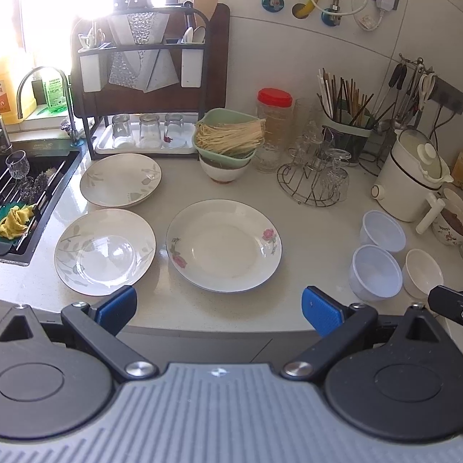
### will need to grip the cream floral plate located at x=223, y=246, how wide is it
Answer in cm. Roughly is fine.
Somewhere near 20 cm.

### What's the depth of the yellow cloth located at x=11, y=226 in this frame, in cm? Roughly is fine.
The camera is 53 cm from the yellow cloth located at x=11, y=226.

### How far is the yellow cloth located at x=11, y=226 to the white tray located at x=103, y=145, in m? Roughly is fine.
Around 0.33 m.

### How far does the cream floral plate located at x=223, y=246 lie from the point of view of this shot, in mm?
Somewhere near 490 mm.

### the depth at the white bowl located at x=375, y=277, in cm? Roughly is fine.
Depth: 47 cm.

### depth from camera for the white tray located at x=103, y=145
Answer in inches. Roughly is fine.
Close to 26 in.

